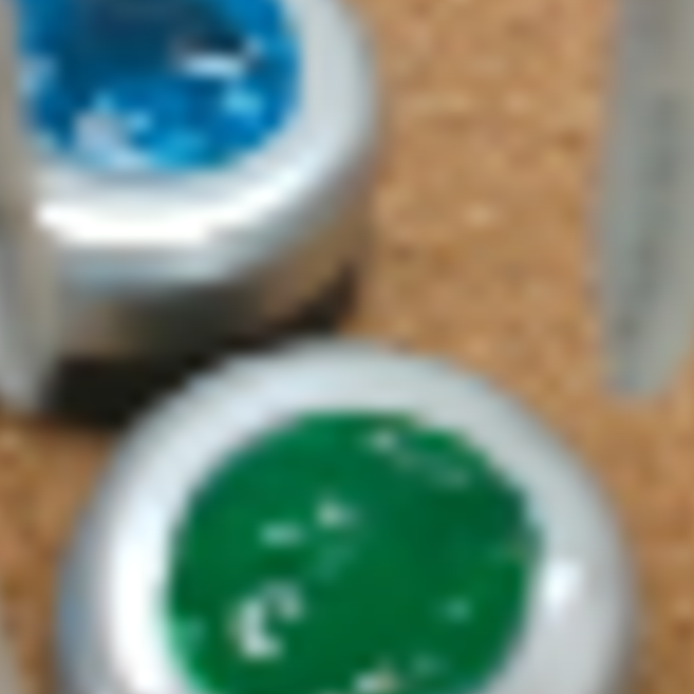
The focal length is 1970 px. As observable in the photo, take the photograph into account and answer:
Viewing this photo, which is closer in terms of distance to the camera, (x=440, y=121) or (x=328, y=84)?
(x=328, y=84)

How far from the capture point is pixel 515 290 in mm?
293

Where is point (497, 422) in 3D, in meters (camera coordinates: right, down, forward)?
(0.018, 0.009, 0.240)

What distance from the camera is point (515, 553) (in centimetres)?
22.1

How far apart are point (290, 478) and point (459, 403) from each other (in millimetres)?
26

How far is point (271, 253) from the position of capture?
0.253 meters

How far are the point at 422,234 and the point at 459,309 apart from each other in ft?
0.048

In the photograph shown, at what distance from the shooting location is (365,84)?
26.5 cm

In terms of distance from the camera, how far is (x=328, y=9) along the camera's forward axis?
0.887 feet

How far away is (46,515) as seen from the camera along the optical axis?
26.7 cm

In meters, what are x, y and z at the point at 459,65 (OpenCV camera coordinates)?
(0.018, -0.046, 0.318)

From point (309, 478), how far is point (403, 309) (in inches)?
2.71

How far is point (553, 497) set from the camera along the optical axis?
0.765 ft

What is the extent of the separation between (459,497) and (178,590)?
3.3 cm

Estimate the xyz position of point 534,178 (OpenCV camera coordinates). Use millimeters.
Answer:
(29, -26, 306)

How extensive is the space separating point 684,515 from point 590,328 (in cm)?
3.3

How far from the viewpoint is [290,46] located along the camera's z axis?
26.4 centimetres

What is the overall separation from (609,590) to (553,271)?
78mm

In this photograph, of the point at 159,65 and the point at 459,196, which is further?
the point at 459,196

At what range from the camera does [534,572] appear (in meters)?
0.223
